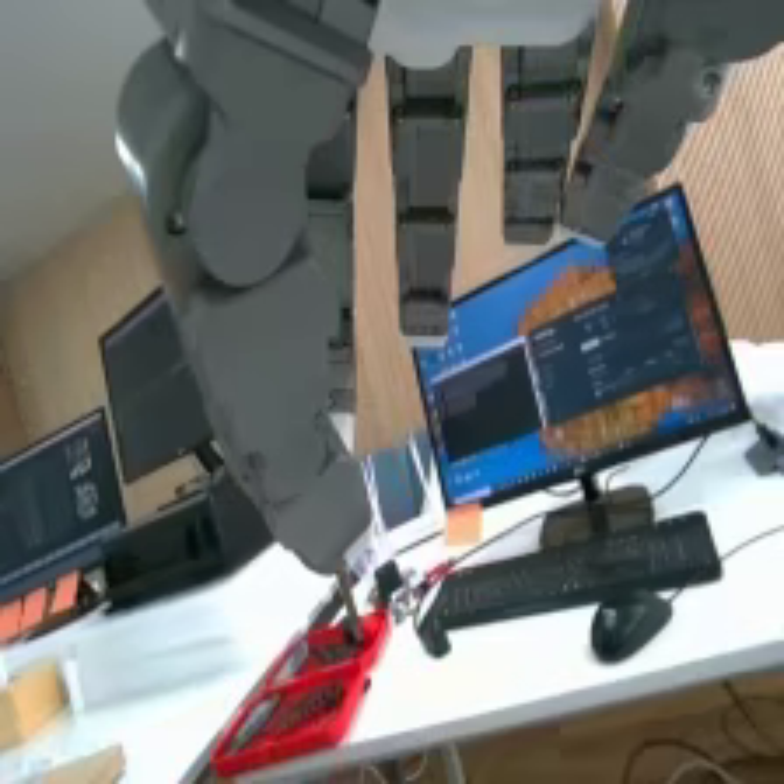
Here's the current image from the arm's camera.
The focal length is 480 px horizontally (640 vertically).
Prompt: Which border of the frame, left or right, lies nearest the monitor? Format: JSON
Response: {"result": "left"}

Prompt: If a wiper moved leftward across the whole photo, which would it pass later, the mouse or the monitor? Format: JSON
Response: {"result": "the monitor"}

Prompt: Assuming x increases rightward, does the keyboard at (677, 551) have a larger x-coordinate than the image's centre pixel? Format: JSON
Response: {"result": "yes"}

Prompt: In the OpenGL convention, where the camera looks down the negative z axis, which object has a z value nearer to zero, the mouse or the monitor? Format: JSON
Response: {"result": "the mouse"}

